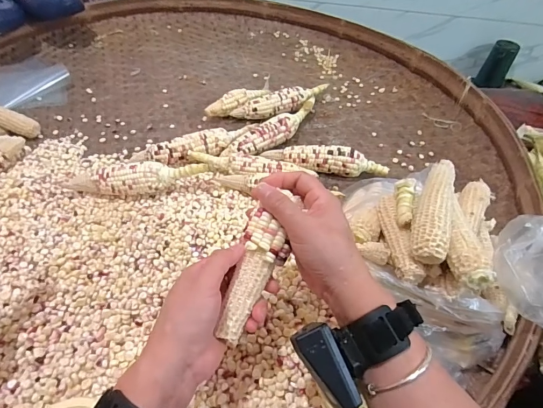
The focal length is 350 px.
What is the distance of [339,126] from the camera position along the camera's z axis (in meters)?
0.741

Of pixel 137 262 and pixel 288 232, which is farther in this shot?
pixel 137 262

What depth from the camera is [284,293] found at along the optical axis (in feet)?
1.463

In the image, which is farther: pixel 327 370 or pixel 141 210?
pixel 141 210

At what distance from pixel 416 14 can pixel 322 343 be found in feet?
7.962

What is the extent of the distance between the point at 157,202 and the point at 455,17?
2.361m

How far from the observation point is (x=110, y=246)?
50.2 cm

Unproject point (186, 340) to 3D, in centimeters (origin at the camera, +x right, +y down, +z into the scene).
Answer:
(-6.5, 10.5, 26.5)

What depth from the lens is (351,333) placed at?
29.2 cm

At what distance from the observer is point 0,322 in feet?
1.405

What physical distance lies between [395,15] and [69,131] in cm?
213.4

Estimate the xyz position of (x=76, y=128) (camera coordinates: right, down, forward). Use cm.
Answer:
(-41.4, -15.9, 73.3)

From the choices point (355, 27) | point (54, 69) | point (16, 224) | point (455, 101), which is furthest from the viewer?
point (355, 27)

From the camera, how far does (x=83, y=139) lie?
704 millimetres

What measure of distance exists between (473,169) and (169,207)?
1.822 feet

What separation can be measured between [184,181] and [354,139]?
1.162 ft

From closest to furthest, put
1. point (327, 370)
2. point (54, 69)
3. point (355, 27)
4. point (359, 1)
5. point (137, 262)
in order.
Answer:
point (327, 370) < point (137, 262) < point (54, 69) < point (355, 27) < point (359, 1)

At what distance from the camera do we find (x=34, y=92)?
77.3 cm

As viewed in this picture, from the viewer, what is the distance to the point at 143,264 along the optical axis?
18.92 inches

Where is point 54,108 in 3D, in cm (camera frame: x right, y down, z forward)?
(-49.5, -21.6, 78.7)

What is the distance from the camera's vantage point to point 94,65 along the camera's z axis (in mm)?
922

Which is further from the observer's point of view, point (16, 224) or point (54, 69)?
point (54, 69)

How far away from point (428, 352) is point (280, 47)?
0.916 m
